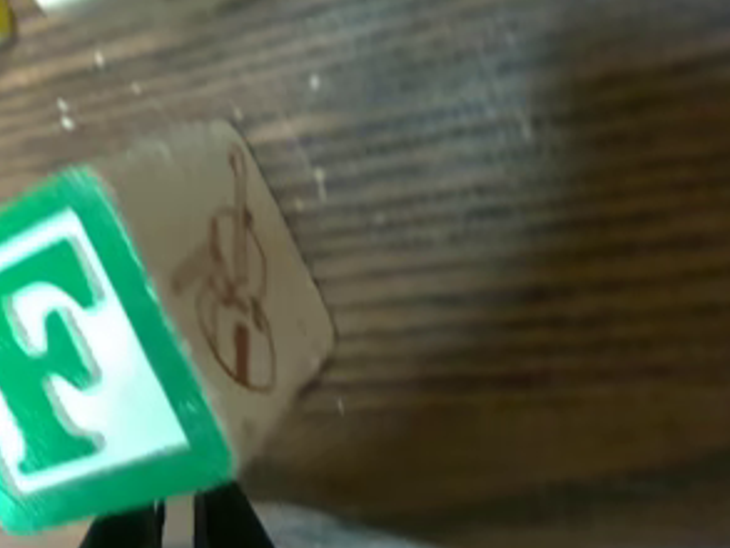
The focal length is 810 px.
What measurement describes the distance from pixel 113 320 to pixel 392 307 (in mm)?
36

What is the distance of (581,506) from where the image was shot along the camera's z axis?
96mm

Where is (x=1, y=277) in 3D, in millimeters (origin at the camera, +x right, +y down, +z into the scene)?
(-33, 0, 69)

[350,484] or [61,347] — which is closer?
[61,347]

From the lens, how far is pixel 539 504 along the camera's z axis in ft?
0.32

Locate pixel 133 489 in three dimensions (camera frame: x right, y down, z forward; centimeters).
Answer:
(-2.1, 2.0, 7.2)

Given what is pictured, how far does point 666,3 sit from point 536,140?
0.02 meters

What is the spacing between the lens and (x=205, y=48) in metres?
0.09

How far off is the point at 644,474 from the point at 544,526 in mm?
13

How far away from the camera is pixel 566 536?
0.10 metres

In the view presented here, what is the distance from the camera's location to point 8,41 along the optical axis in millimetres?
96

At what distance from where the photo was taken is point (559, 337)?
0.09m

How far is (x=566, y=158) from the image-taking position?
0.09 meters

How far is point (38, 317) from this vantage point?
0.226 feet

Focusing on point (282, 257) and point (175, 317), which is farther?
point (282, 257)

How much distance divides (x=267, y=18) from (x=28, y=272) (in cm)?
4.0

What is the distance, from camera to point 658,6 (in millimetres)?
80

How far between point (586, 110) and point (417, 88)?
0.054ft

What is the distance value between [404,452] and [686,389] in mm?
30

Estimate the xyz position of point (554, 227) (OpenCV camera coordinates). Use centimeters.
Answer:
(1.9, -0.5, 8.8)

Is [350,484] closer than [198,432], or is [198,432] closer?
[198,432]
